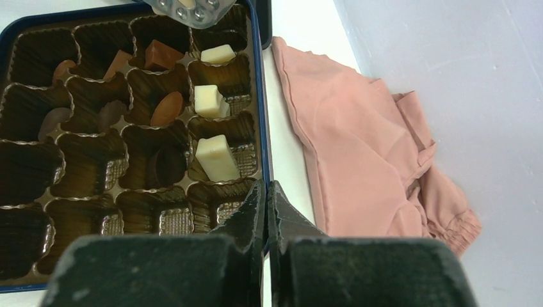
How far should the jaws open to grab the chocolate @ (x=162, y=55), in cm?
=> roughly 2.3 centimetres
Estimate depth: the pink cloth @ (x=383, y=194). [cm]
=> 42.4 centimetres, roughly.
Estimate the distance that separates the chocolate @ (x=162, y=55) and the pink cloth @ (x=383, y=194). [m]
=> Just about 0.362 metres.
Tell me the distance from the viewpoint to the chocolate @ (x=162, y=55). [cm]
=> Depth: 20.2 centimetres.
